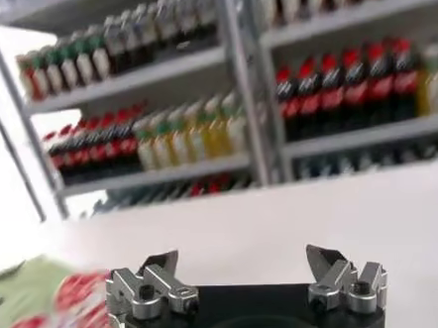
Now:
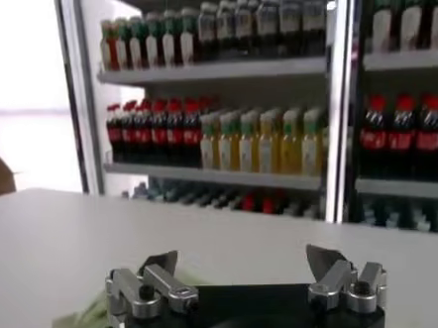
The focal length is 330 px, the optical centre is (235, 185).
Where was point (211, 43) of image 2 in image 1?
[123, 54]
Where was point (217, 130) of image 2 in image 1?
[150, 133]
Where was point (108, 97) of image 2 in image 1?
[43, 126]
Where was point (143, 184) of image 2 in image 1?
[100, 200]
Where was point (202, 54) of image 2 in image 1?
[117, 67]
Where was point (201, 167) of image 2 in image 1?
[145, 170]
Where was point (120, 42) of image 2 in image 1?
[38, 71]
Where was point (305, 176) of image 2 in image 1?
[238, 155]
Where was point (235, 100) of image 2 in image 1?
[164, 100]
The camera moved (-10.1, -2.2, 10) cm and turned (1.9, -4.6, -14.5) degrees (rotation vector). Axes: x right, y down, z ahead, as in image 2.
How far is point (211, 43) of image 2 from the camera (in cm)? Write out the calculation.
In image 1: (123, 54)
Lens distortion: small
Corrected for the turn = (123, 54) rotated by (-1.9, 4.6, 14.5) degrees = (186, 49)
Disparity in x = 186 - 211 = -25 px
Pixels from centre = 186 - 235 = -49 px
Depth = (focal length * move right - pixels from centre * move ahead) / disparity = (330 * (-10.1) - (-49) * 10) / (-25) = (-3333 - (-490)) / (-25) = -2843 / (-25) = 113.7 cm
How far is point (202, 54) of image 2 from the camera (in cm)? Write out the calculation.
In image 1: (117, 67)
Lens distortion: small
Corrected for the turn = (117, 67) rotated by (-1.9, 4.6, 14.5) degrees = (178, 60)
Disparity in x = 178 - 202 = -24 px
Pixels from centre = 178 - 235 = -57 px
Depth = (focal length * move right - pixels from centre * move ahead) / disparity = (330 * (-10.1) - (-57) * 10) / (-24) = (-3333 - (-570)) / (-24) = -2763 / (-24) = 115.1 cm
